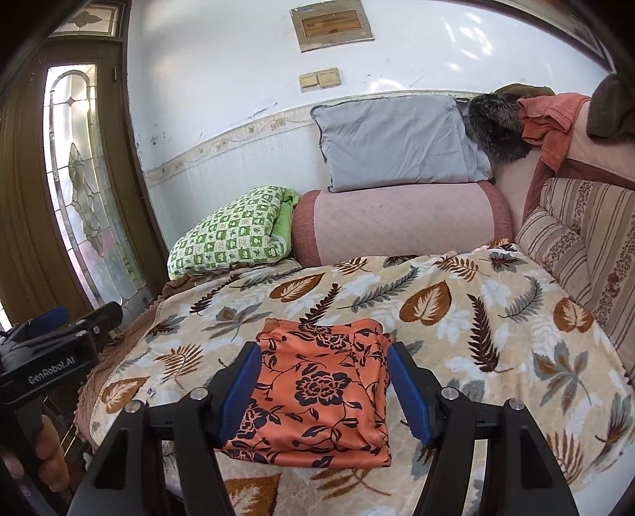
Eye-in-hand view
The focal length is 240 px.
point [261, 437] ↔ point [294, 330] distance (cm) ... 24
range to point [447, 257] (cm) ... 66
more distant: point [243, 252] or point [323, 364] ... point [243, 252]
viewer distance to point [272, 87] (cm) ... 81
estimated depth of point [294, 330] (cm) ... 47
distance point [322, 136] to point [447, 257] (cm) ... 63
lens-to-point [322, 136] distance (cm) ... 82
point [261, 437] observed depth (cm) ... 25
